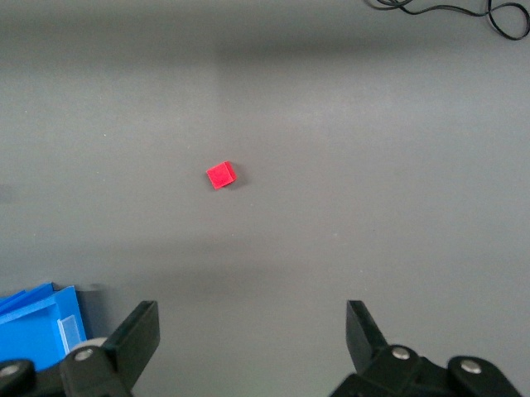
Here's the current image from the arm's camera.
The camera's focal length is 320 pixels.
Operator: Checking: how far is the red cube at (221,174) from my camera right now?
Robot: 56.9 cm
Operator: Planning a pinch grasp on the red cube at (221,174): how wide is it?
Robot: 4.4 cm
